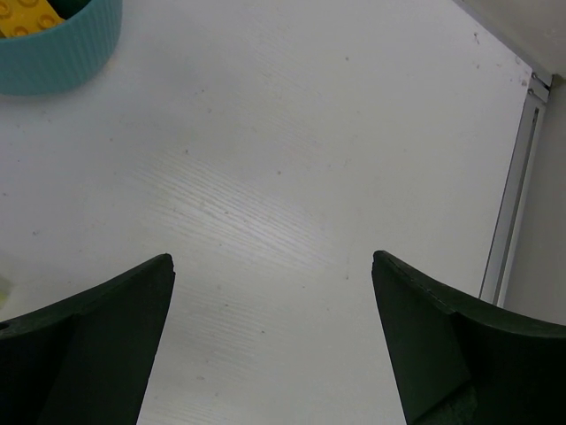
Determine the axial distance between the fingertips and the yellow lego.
about 13.5 cm
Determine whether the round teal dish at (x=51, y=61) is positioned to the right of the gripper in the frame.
no
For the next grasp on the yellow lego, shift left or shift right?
left
